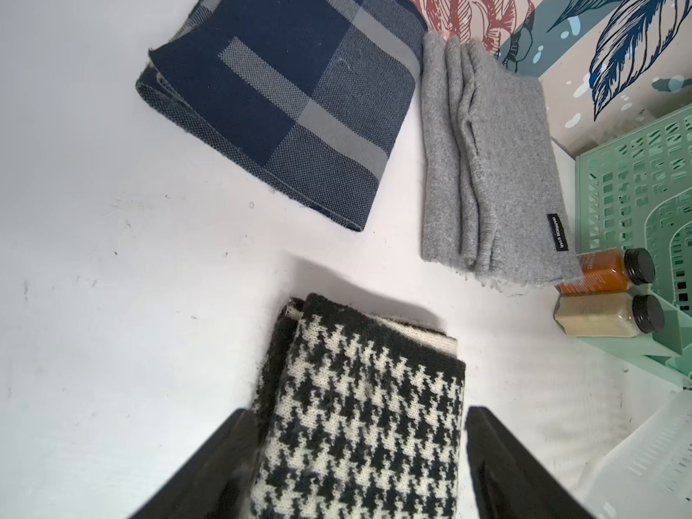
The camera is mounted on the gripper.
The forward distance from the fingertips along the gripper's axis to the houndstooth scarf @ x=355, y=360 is 10.7 cm.
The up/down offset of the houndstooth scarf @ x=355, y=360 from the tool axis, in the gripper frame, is 8.6 cm down.
